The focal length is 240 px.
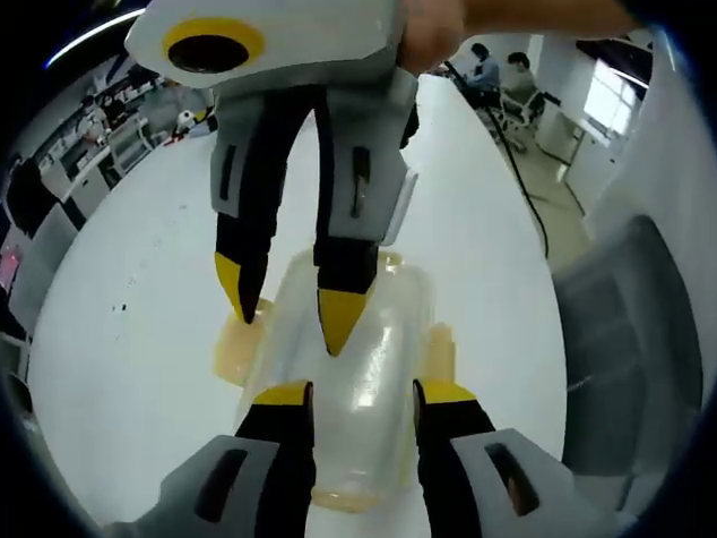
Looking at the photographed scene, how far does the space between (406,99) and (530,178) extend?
8.914 ft

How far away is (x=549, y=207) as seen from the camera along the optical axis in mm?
1651

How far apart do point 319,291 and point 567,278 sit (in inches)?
13.50

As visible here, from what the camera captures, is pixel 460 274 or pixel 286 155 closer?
pixel 286 155

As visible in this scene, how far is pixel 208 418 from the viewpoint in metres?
0.164

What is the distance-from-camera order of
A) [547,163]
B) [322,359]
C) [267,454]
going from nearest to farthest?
[267,454] < [322,359] < [547,163]

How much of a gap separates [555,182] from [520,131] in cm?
136.8

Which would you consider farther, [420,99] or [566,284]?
[420,99]

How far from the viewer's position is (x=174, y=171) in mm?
437

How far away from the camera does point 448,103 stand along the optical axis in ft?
2.289

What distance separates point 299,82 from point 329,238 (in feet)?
0.212

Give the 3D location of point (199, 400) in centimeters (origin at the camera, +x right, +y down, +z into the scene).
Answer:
(-15.9, 13.0, 17.3)

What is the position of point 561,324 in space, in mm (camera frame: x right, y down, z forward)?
(270, 74, 228)

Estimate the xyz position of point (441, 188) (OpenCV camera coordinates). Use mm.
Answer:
(133, -129, 355)

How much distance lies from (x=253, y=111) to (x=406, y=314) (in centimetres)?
21.1

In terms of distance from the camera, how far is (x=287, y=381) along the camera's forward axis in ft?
0.634

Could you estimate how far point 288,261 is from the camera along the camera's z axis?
0.271 meters

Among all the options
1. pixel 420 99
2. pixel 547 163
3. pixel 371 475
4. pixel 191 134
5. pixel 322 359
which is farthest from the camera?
pixel 547 163

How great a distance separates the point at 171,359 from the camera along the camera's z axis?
0.636 feet

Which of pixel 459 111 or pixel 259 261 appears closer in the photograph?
pixel 259 261

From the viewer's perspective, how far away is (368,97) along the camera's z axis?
0.067m

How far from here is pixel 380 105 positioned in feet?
0.223

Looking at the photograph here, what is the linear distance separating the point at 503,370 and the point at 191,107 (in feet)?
3.887
